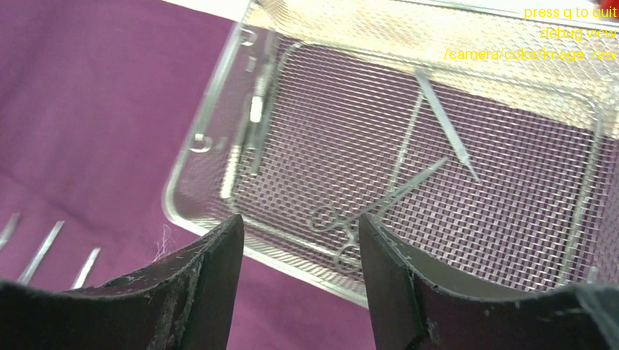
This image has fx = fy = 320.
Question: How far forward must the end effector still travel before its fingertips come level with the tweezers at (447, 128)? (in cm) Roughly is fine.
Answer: 15 cm

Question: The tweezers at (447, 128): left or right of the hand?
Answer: Right

